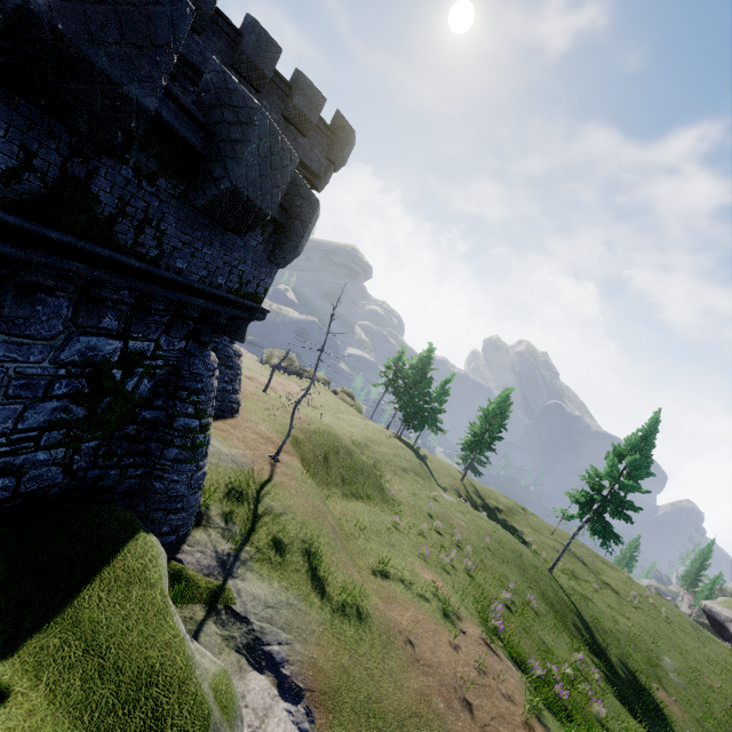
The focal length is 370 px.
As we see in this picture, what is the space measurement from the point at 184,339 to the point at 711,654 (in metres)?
49.3

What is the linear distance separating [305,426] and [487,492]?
33967 mm

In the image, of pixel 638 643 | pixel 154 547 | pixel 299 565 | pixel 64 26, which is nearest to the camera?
pixel 64 26

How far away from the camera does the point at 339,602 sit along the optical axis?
1107 centimetres

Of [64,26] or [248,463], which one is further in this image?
[248,463]

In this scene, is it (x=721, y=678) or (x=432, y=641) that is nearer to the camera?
(x=432, y=641)

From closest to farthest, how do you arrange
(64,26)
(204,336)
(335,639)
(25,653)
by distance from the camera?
(64,26) → (25,653) → (204,336) → (335,639)

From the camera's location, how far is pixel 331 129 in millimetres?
17625

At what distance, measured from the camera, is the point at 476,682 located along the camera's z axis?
1120 centimetres

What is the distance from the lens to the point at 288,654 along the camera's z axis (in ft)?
28.8

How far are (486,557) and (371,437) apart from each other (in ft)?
48.5

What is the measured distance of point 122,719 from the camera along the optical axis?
5316mm

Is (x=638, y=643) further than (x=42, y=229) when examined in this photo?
Yes

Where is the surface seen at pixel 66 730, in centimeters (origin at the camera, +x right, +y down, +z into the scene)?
(-402, 489, 492)

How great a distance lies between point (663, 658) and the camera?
1080 inches

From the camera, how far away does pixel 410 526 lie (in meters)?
20.7

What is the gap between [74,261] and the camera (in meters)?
5.21

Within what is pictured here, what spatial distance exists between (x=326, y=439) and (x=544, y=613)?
17191 millimetres

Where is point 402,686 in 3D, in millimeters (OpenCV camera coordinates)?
(952, 8478, 9672)

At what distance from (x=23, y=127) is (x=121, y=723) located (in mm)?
7846

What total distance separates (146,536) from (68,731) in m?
3.07

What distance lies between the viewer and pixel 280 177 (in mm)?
6883

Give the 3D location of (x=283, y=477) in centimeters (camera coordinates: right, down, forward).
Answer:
(-358, 481, 1579)
